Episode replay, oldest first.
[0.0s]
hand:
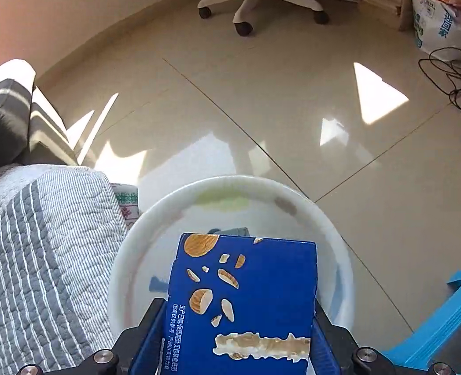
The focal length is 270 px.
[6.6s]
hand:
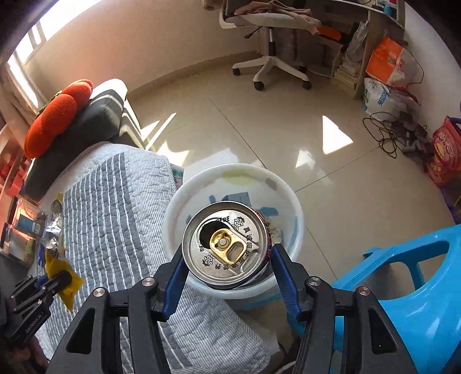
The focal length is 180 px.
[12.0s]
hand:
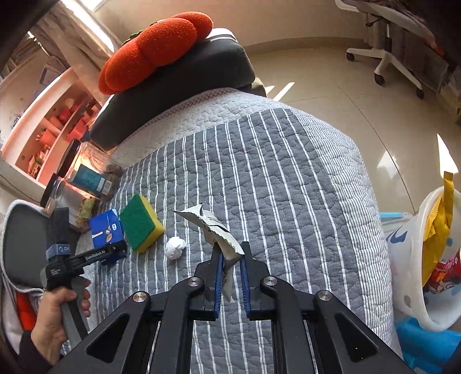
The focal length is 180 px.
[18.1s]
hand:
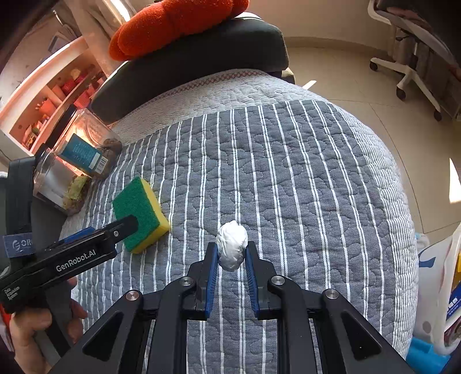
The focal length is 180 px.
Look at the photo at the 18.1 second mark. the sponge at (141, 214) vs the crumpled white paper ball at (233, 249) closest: the crumpled white paper ball
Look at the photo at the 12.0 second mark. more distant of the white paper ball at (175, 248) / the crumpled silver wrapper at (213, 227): the white paper ball
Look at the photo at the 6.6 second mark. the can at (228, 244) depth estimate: 10.1 cm
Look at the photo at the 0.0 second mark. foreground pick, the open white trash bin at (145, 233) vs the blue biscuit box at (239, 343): the blue biscuit box
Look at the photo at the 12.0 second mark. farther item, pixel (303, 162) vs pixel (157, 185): pixel (157, 185)
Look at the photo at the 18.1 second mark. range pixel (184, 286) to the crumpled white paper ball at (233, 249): 6.0 cm
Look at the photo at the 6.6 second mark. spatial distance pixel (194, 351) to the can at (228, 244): 20.8 cm
